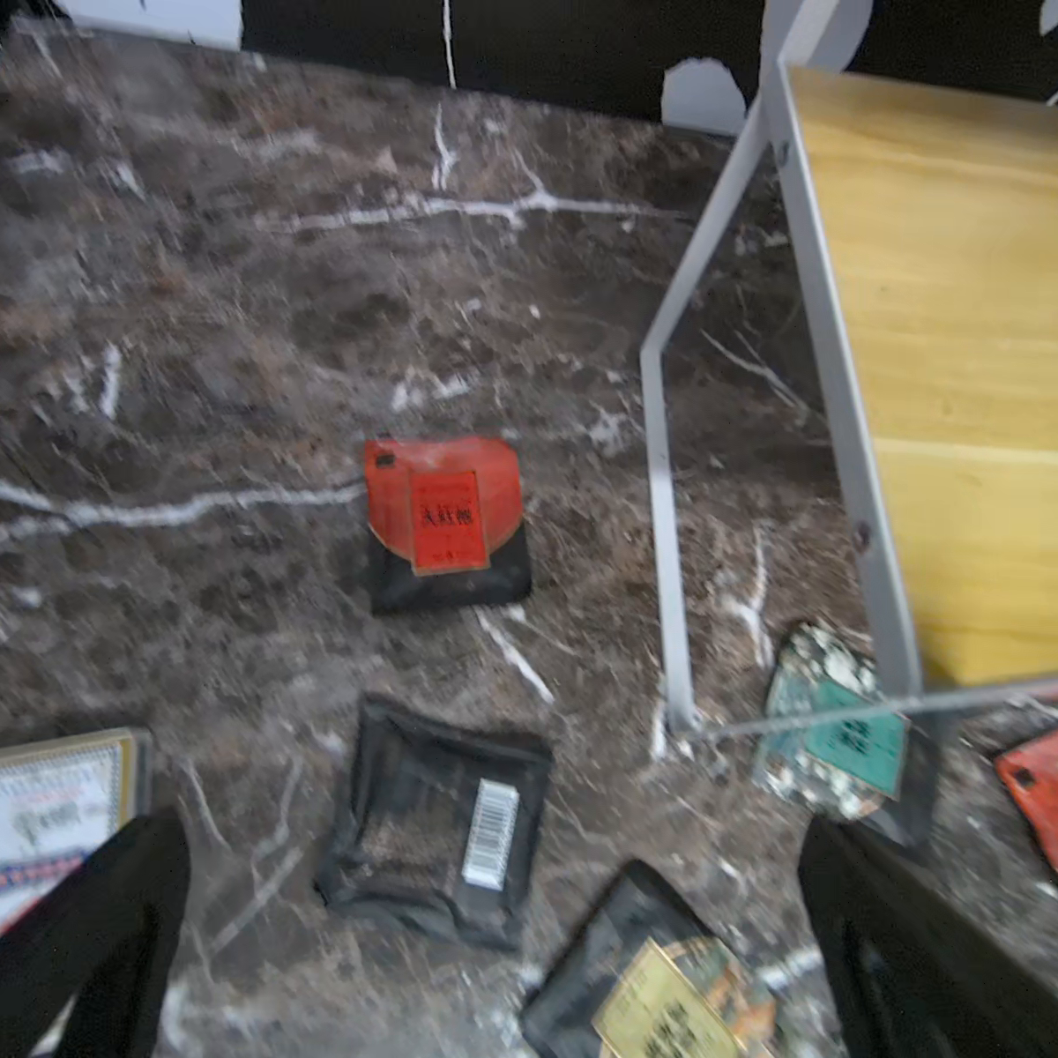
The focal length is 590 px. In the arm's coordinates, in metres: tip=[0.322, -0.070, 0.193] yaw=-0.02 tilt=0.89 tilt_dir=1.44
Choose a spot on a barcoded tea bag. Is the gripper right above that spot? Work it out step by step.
Barcoded tea bag: pixel (445, 825)
Where the gripper would land: (461, 815)
Offset right in the picture ≈ -0.006 m
Offset up in the picture ≈ -0.003 m
Picture right, in the arm's axes = (cos(yaw), sin(yaw)) = (cos(-0.02), sin(-0.02)) = (1.000, -0.020)
Picture up, in the arm's axes = (-sin(yaw), cos(yaw)) = (0.020, 1.000)
Move = offset right * picture right + offset up * picture up = -0.006 * (1.000, -0.020) + (-0.003) * (0.020, 1.000) = (-0.006, -0.003) m
New position = tip + move = (0.322, -0.070) + (-0.006, -0.003) = (0.316, -0.073) m
Distance to move = sqrt((-0.006)^2 + (-0.003)^2) = 0.007 m
Lined up (within 0.02 m)? 0.007 < 0.02, so yes
